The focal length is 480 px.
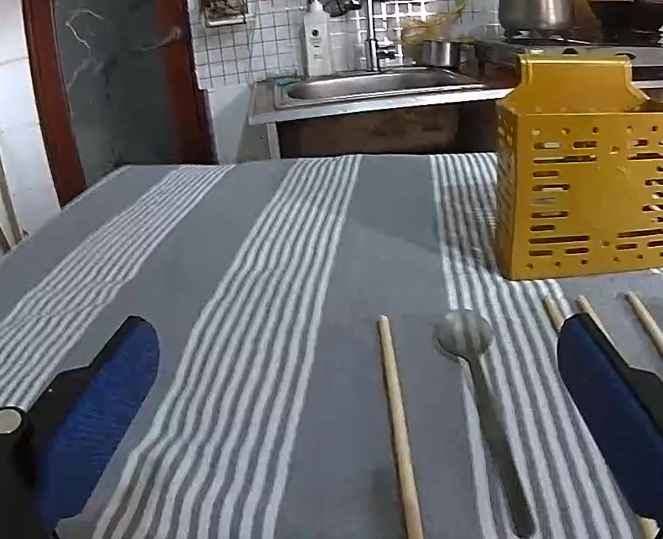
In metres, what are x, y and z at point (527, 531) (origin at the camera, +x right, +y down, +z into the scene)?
(0.083, 0.119, 0.178)

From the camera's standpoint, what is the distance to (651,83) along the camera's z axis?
3.577 feet

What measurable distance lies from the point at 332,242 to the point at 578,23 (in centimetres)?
160.0

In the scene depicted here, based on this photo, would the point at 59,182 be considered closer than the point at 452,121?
No

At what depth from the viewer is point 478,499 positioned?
0.655 ft

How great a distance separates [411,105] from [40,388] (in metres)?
0.972

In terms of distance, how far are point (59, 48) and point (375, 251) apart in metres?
1.581

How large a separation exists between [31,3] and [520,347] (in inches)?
71.47

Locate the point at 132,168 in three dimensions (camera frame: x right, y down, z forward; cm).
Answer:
(-29.8, -14.1, 66.9)

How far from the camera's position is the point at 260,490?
215 mm

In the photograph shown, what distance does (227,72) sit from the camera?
4.910 feet

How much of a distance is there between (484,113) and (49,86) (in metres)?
1.465

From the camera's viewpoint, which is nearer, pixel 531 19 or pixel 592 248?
pixel 592 248

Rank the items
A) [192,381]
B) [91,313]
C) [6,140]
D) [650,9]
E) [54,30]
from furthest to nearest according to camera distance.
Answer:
[6,140] → [54,30] → [650,9] → [91,313] → [192,381]

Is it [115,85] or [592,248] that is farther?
[115,85]

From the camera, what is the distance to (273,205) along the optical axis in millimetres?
512

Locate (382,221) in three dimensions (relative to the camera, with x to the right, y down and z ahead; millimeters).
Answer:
(49, -46, 462)

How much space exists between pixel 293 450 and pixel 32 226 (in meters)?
1.839

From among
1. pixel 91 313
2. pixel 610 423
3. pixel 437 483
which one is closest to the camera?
pixel 610 423

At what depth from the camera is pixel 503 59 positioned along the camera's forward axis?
1.232 metres

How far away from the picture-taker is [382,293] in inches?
14.07

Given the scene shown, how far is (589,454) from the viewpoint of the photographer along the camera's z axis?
20.6 centimetres

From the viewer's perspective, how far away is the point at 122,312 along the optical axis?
35.2 centimetres
